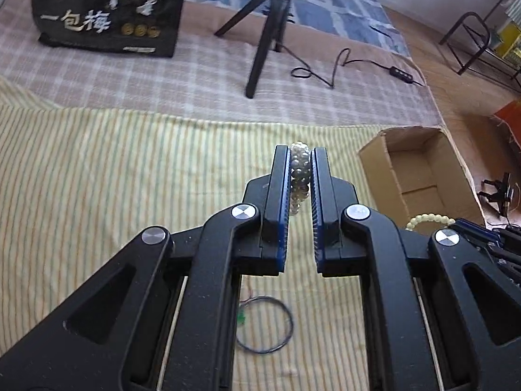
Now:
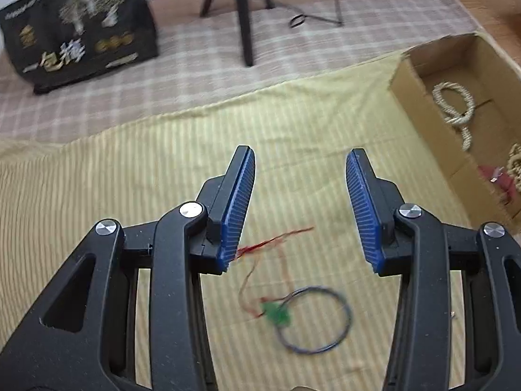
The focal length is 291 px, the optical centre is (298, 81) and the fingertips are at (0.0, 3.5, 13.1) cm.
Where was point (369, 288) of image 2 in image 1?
[311, 307]
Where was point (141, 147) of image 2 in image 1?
[141, 138]
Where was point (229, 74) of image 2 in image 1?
[232, 99]
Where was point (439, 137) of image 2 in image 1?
[388, 204]
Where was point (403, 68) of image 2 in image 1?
[377, 142]
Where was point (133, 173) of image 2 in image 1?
[129, 159]
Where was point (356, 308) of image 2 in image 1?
[298, 322]
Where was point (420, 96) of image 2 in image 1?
[387, 169]
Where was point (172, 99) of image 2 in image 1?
[179, 104]
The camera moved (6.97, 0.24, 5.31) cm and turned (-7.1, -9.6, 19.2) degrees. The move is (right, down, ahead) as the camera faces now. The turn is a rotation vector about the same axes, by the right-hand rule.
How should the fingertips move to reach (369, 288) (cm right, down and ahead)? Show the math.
Same point in image 1: (311, 307)
Lens distortion: too large to triangulate
Depth by eye ~ 21.8 cm
Right of the camera ~ 6.7 cm
Down from the camera ~ 19.6 cm
From the fingertips = (right, down, depth) - fingertips = (6.7, 19.6, 21.8) - (0.0, 3.5, 13.1) = (6.7, 16.1, 8.7) cm
Between the fingers? no
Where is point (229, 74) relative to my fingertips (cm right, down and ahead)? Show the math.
Same point in image 1: (232, 99)
Lens distortion: small
Corrected for the turn = (232, 99) rotated by (7.1, 9.6, -19.2) degrees = (285, 76)
Disparity in x = 285 - 229 = 56 px
Pixels from centre = 285 - 298 = -13 px
Depth = (focal length * move right - pixels from centre * move ahead) / disparity = (291 * 6.97 - (-13) * 5.31) / 56 = (2028.27 - (-69.03)) / 56 = 2097.3 / 56 = 37.5 cm
Right of the camera ~ -9.1 cm
Down from the camera ~ -1.0 cm
From the fingertips = (right, down, depth) - fingertips = (-9.1, -1.0, 37.5) - (0.0, 3.5, 13.1) = (-9.1, -4.5, 24.4) cm
Between the fingers? no
